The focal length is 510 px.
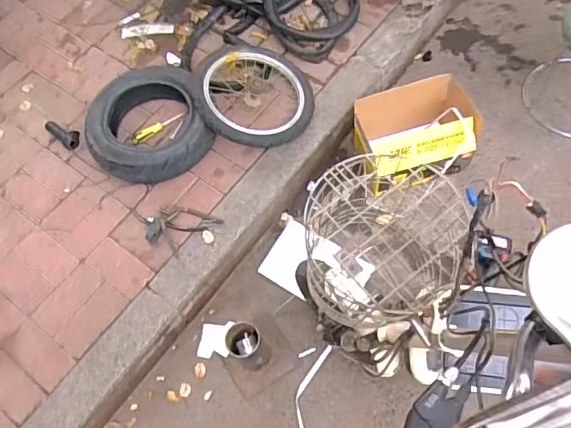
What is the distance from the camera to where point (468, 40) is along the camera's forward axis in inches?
72.79

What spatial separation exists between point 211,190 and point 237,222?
0.134 m

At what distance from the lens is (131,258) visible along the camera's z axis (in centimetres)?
142.8

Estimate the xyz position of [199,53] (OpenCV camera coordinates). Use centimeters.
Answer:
(-29.1, -54.6, 171.5)

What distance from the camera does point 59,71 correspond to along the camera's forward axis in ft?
5.659

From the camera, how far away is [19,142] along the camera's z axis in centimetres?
161.7

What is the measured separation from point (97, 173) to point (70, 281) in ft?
1.117

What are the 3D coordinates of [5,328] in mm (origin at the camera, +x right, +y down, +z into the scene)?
(-752, 306, 1369)

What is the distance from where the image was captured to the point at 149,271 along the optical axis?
140.8 centimetres

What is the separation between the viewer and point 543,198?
152.7cm

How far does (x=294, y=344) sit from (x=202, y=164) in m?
0.593

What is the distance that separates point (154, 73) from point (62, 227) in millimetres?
539

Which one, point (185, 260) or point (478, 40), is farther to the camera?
point (478, 40)

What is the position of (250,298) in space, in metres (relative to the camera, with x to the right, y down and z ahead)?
(-0.102, 0.250, 1.500)

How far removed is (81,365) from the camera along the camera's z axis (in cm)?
131.5

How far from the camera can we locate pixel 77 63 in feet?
5.719

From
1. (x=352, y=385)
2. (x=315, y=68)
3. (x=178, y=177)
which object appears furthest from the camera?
(x=315, y=68)

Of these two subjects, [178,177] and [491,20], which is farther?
[491,20]

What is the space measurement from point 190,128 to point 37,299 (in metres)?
0.637

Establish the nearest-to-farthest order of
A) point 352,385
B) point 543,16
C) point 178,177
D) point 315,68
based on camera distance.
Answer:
1. point 352,385
2. point 178,177
3. point 315,68
4. point 543,16

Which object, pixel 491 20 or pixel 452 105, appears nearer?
pixel 452 105

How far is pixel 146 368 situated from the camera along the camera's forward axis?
1.380 meters

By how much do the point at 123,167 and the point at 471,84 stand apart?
45.66 inches
